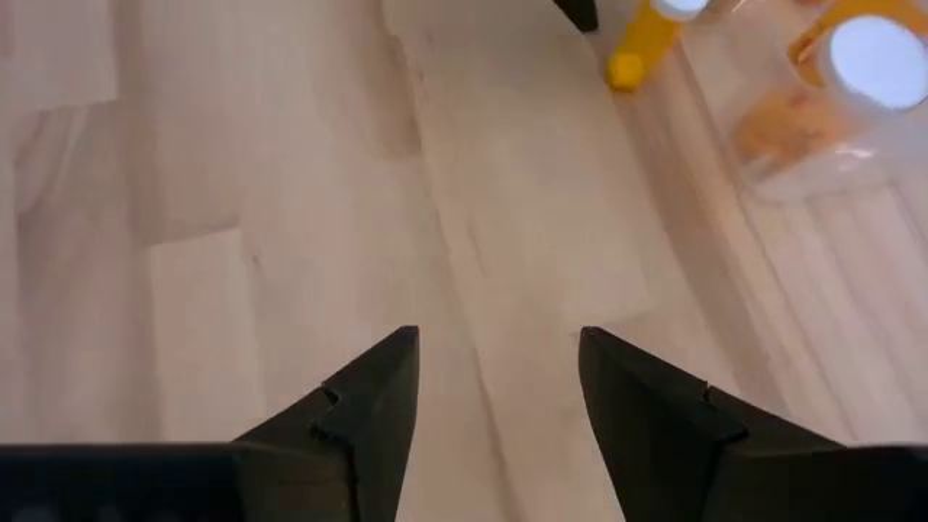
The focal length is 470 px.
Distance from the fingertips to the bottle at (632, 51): 19.9 centimeters.
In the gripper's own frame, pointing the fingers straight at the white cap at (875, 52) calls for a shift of 16.5 centimeters to the right and 7.0 centimeters up.
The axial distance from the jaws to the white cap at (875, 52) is 12.1 centimeters.
